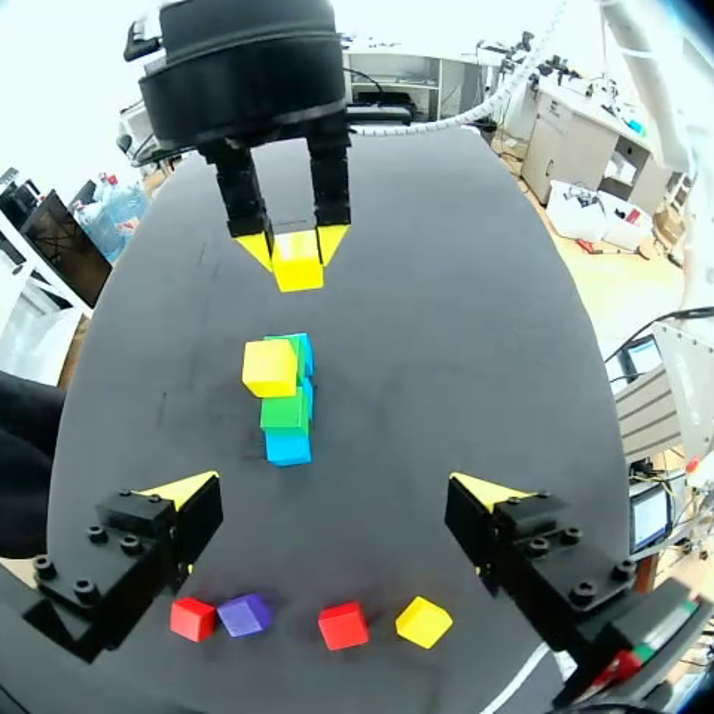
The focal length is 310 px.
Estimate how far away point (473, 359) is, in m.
0.28
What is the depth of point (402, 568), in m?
0.21
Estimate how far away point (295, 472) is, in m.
0.26
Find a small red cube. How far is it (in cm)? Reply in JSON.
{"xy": [342, 625], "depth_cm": 17.1}
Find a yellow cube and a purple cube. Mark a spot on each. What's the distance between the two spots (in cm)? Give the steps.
Yellow cube: at (269, 363), depth ≈ 20.4 cm
Purple cube: at (247, 616), depth ≈ 17.6 cm
Offset across the image ≈ 19.7 cm
Depth offset = 20.4 - 17.6 = 2.8 cm
Distance = √(offset across the image² + depth offset²) = √(19.7² + 2.8²) = 19.9 cm
